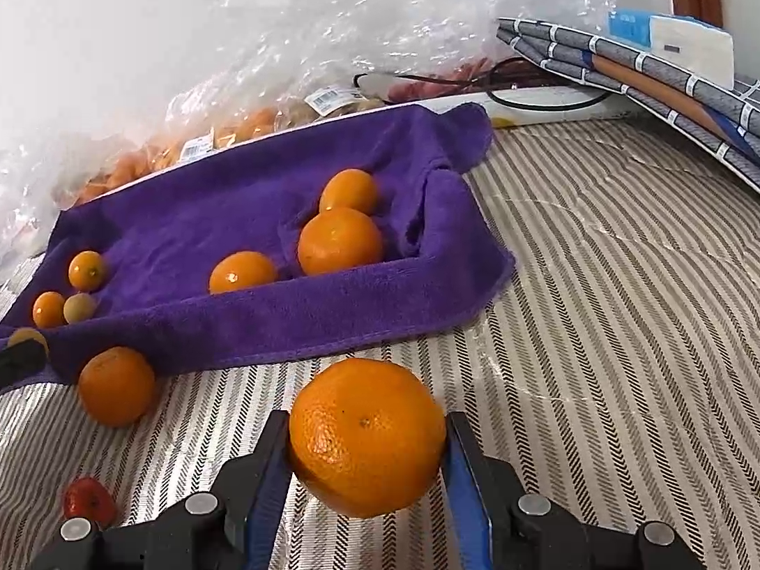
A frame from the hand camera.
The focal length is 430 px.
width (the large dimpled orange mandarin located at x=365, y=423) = 40 millimetres
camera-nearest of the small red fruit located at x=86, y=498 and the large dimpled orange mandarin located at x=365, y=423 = the large dimpled orange mandarin
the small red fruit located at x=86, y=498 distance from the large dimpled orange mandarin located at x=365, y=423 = 134 millimetres
